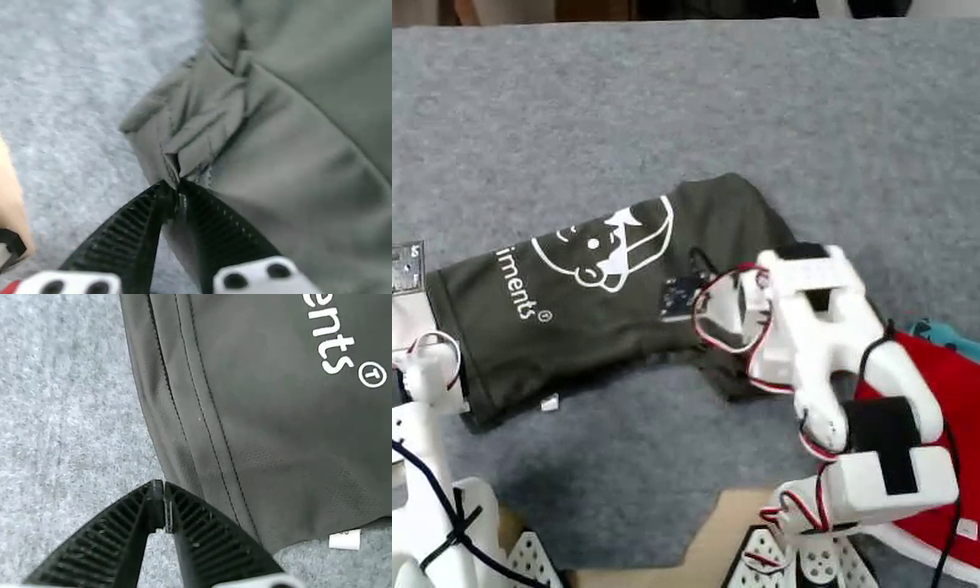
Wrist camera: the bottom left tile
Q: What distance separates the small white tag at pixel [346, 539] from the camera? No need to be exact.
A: 6 inches
